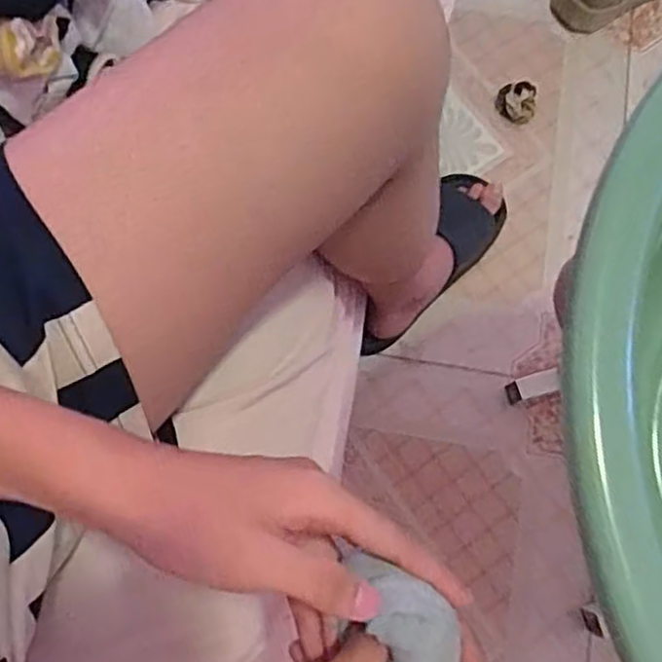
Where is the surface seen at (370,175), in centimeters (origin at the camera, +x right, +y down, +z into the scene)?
(2.2, -8.7, 38.2)

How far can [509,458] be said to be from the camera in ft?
2.649

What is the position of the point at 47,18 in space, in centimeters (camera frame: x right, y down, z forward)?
(-18.4, -20.2, 44.1)

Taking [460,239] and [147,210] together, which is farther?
[460,239]

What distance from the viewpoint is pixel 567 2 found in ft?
2.993

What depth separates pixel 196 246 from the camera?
334 millimetres

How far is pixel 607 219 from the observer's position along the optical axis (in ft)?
0.890

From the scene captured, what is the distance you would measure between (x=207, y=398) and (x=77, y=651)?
177 mm

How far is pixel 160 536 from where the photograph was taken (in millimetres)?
270

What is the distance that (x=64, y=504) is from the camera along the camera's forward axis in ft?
0.909

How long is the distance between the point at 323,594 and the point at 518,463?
58.9 centimetres

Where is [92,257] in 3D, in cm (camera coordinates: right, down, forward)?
(-11.1, -3.4, 31.6)

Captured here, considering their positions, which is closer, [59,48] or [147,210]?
[147,210]

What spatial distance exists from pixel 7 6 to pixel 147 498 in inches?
13.00

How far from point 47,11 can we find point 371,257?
27.2 centimetres

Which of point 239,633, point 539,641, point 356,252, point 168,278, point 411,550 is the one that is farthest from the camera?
point 539,641

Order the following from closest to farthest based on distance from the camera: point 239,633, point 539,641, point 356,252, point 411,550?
point 411,550, point 239,633, point 356,252, point 539,641

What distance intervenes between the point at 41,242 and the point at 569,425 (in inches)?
9.72

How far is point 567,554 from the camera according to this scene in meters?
0.773

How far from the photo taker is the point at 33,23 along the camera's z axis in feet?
1.416

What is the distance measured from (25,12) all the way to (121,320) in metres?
0.234

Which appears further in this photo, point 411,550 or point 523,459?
point 523,459

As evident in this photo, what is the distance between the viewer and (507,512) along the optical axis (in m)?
0.792
